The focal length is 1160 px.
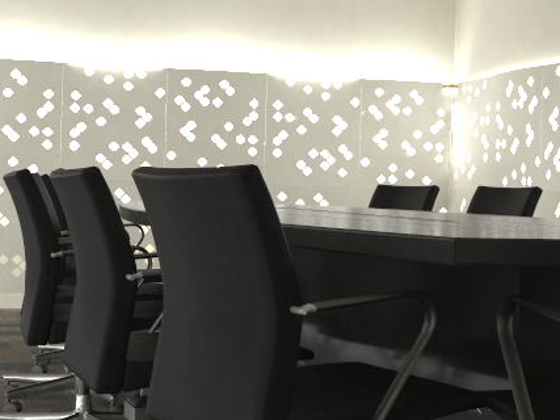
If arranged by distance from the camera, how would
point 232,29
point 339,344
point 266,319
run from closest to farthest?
point 266,319 < point 339,344 < point 232,29

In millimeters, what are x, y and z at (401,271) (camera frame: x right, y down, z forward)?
(249, 124, 2369)

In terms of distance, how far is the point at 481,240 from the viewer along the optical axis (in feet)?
5.62

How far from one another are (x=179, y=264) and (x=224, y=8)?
5189 millimetres

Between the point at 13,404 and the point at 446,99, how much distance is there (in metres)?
4.25

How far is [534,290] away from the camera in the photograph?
206 centimetres

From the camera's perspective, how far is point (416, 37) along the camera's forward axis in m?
7.29

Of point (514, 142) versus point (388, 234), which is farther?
point (514, 142)

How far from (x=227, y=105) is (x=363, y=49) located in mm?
986

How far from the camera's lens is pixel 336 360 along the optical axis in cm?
260

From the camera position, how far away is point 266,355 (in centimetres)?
175

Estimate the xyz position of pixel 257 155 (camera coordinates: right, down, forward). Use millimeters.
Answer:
(-131, -324, 6901)

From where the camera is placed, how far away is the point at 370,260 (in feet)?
8.12

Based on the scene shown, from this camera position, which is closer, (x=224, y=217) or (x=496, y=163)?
(x=224, y=217)

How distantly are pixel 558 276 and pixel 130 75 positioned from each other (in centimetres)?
504

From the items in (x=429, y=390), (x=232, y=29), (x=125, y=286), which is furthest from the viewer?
(x=232, y=29)

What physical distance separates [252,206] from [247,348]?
0.75 ft

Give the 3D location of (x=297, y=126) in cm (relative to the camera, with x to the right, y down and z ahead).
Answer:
(10, -50, 696)

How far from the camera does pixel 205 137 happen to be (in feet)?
22.4

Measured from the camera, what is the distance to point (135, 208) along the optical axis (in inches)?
132

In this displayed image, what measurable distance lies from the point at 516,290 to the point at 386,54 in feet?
17.4

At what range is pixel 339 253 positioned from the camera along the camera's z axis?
2.60 metres

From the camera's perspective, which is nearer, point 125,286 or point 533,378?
point 533,378
